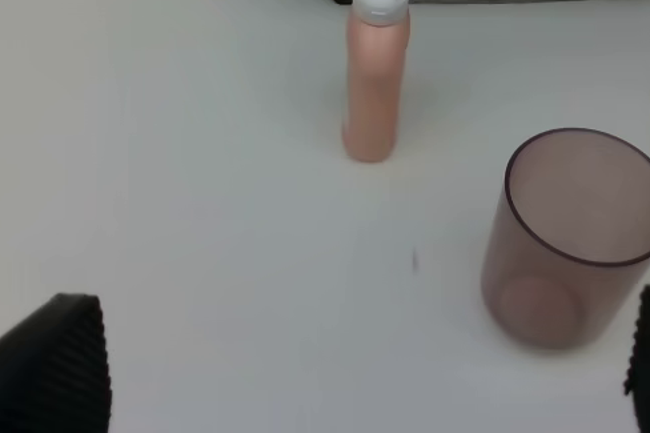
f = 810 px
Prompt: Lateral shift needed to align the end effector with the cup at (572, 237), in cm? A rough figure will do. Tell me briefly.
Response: 11 centimeters to the right, more or less.

